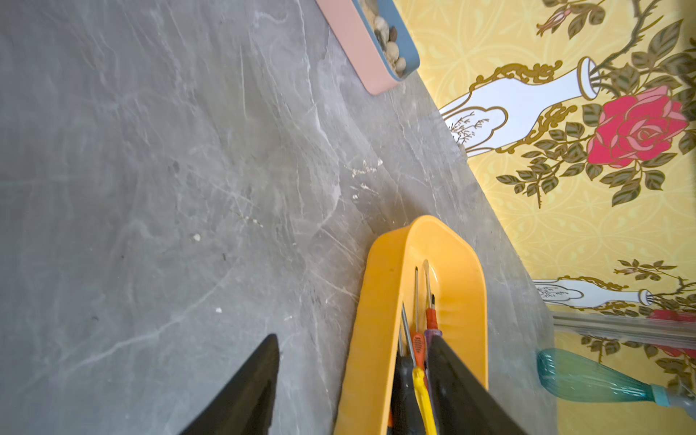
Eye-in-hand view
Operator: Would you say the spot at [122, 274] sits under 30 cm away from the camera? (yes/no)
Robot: Yes
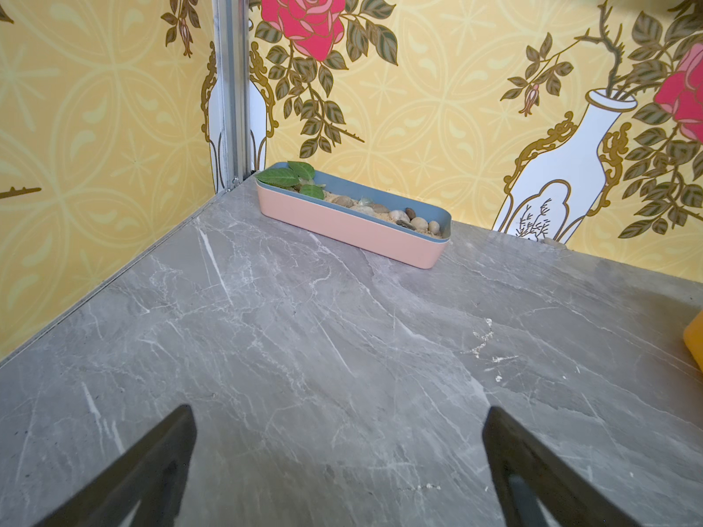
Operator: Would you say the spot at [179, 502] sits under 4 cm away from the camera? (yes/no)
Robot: No
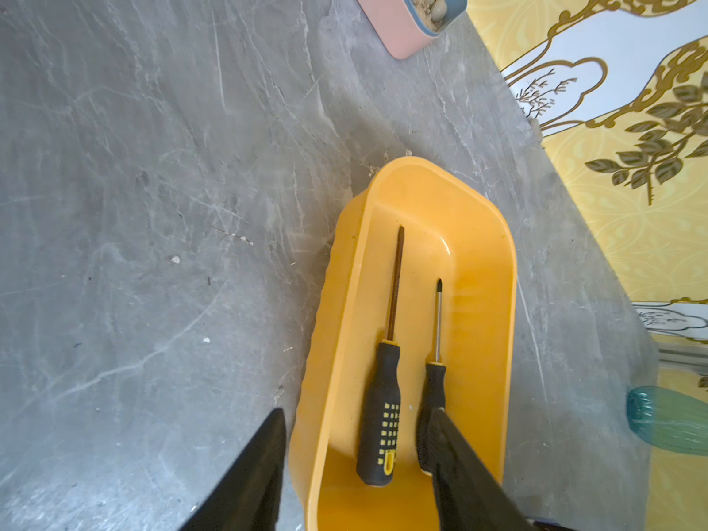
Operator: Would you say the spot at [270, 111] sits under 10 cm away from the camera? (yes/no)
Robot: No
